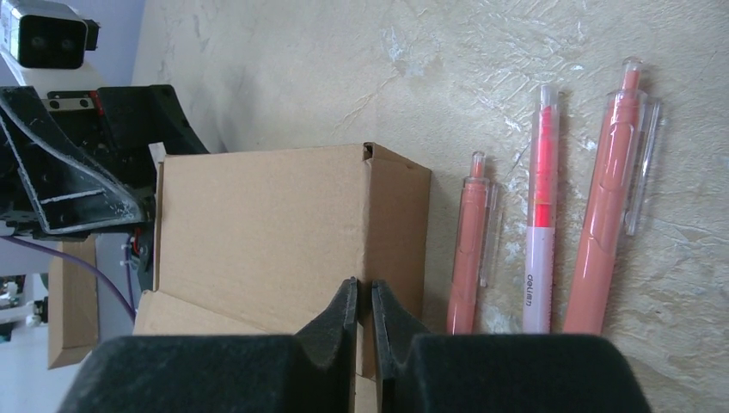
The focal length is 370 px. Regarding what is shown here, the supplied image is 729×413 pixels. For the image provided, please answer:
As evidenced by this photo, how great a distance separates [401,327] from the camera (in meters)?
0.092

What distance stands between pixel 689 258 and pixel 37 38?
0.397 metres

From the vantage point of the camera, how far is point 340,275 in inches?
6.06

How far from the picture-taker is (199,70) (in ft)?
1.400

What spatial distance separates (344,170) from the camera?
0.155 m

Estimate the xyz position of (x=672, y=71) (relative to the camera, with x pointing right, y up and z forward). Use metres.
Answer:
(0.096, 0.044, 0.117)

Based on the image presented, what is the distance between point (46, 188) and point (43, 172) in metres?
0.011

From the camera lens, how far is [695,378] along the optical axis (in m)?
0.112

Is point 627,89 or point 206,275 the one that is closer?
point 627,89

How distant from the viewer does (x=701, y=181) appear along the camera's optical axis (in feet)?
0.367

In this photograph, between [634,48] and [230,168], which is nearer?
[634,48]

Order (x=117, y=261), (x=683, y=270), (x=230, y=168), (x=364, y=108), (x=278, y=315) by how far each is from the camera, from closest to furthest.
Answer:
(x=683, y=270), (x=278, y=315), (x=230, y=168), (x=364, y=108), (x=117, y=261)

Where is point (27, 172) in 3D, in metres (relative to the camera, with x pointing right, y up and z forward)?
(-0.227, 0.026, 0.243)

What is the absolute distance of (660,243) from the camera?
0.389 ft

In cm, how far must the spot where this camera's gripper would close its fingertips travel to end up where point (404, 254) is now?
2.8

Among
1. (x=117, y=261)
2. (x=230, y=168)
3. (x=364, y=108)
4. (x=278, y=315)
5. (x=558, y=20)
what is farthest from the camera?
(x=117, y=261)

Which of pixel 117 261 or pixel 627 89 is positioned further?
pixel 117 261

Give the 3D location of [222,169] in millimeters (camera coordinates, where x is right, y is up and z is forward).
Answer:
(-83, 23, 206)

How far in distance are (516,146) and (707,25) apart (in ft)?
0.218

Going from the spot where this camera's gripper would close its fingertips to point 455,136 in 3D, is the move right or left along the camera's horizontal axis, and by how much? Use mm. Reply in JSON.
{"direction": "right", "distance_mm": 41}

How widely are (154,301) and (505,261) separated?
0.223m

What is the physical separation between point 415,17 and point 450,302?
145 mm

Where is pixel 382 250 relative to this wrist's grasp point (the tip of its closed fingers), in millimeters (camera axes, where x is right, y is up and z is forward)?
(7, 10, 8)

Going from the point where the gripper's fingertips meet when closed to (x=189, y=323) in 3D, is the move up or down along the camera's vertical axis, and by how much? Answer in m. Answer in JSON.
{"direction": "down", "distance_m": 0.041}

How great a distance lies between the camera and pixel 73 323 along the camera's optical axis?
81.0cm

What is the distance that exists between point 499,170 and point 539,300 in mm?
55

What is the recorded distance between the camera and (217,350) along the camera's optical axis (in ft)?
0.112
